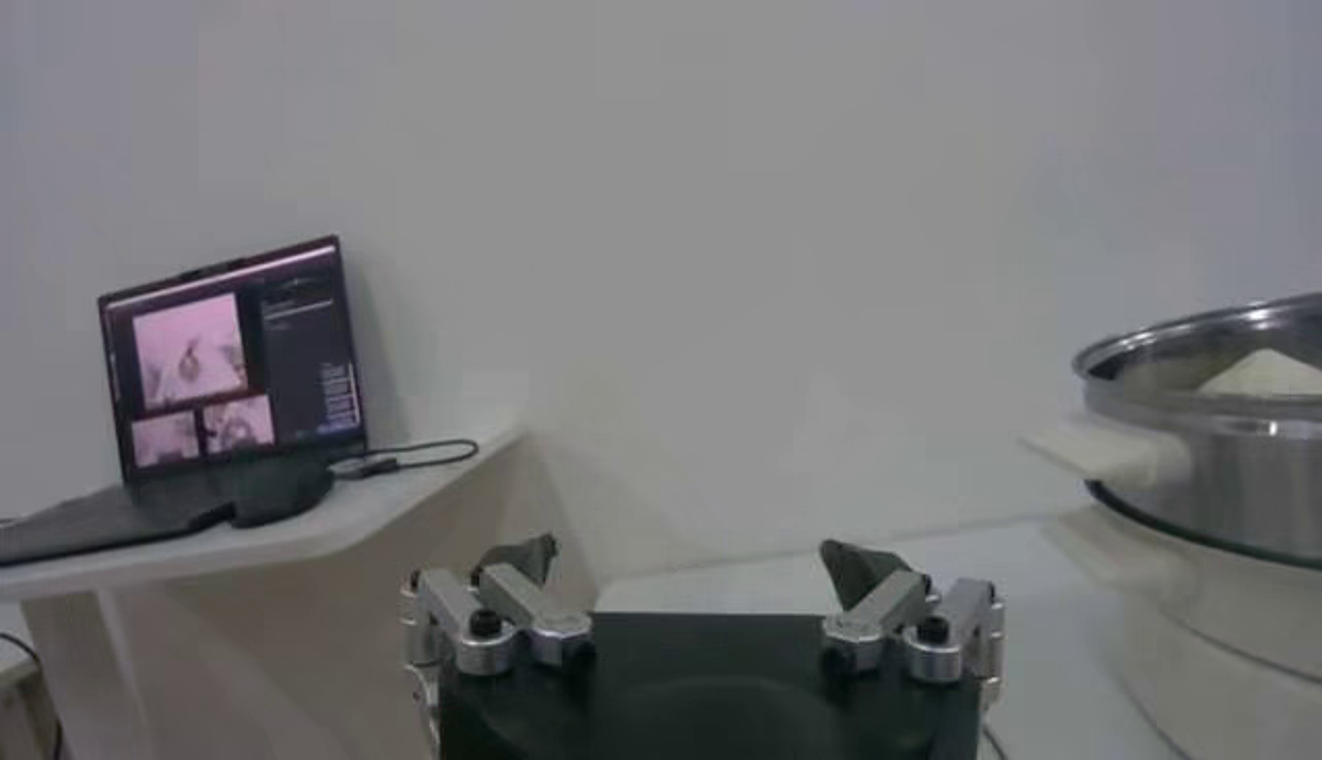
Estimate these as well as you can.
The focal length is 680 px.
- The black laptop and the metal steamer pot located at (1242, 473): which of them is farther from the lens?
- the black laptop
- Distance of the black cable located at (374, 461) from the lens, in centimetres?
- 69.1 cm
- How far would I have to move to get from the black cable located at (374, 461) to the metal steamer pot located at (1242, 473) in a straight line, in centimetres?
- 67.8 cm
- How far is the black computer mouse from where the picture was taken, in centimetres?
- 56.1 cm
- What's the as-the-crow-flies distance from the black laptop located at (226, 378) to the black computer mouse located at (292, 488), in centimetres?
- 38.6 cm
